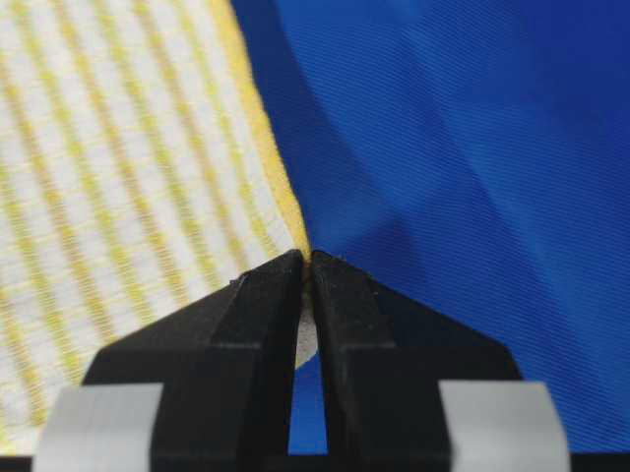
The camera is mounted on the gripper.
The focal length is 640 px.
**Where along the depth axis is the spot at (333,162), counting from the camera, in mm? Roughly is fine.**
227

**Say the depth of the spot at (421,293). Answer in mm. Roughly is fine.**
214

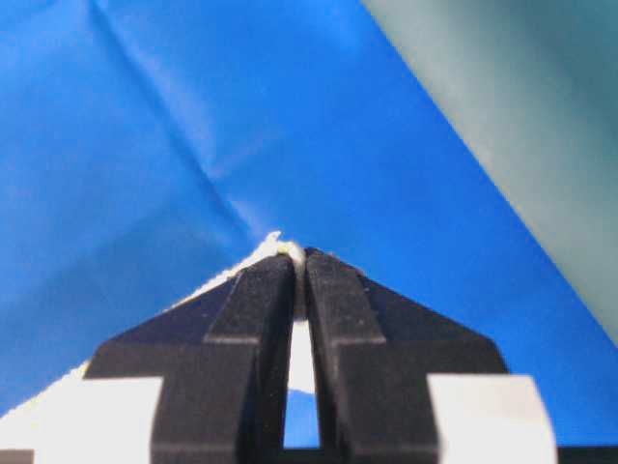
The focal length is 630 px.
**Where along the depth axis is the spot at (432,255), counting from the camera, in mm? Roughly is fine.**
313

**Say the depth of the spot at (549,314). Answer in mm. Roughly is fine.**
302

